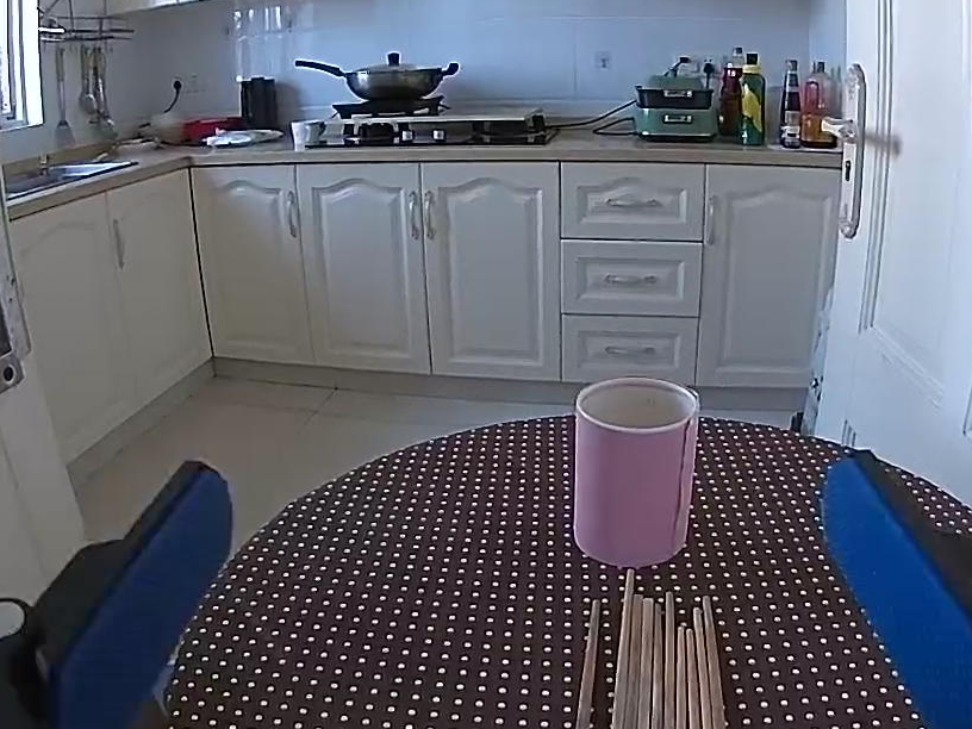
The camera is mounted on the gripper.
From this photo, how wide is the pink cup in centimetres? Return JSON.
=> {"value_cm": 7.8}
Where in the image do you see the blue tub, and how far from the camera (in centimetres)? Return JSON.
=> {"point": null, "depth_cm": null}
